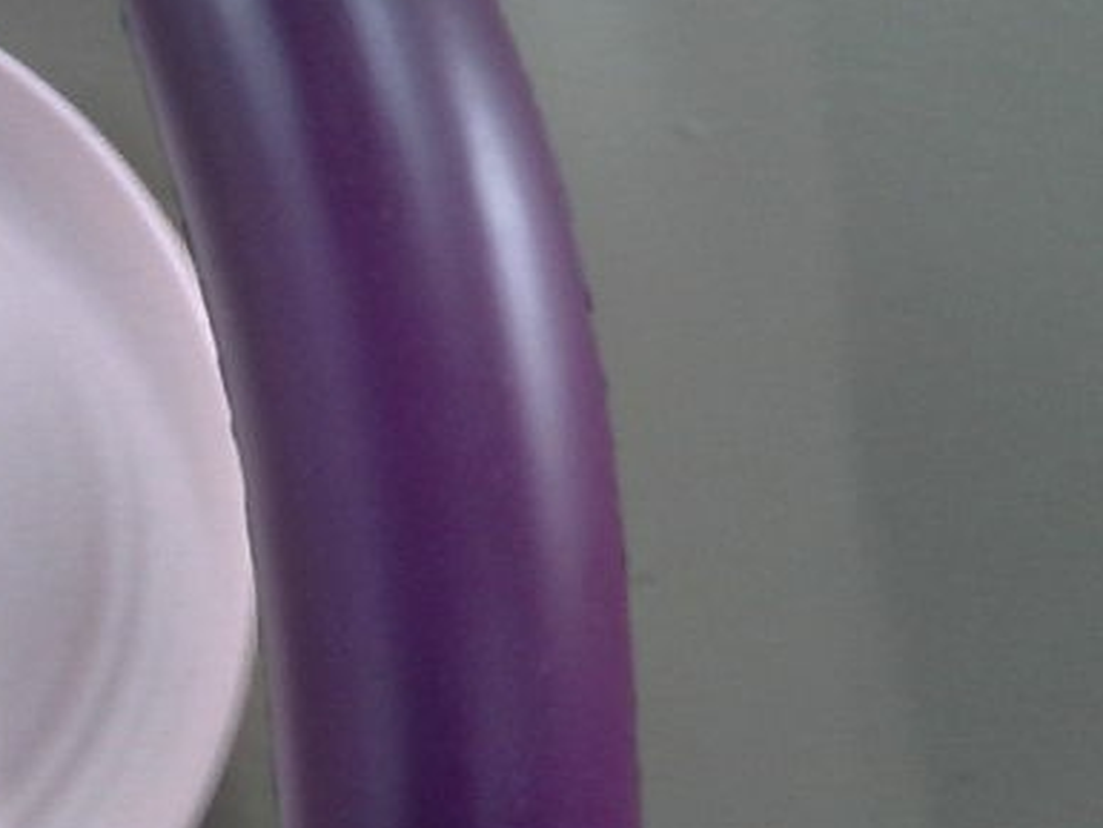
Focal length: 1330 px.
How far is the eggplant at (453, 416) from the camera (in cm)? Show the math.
True size ~ 2.7 cm
Edges: (241, 456), (601, 389)
Apparent size = sqrt((601 - 241)**2 + (456 - 389)**2) = 366 px
Depth = focal length * true size / apparent size = 1330 * 2.7 / 366 = 9.8 cm
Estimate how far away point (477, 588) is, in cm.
9.2
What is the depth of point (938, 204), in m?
0.28
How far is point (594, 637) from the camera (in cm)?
9.5
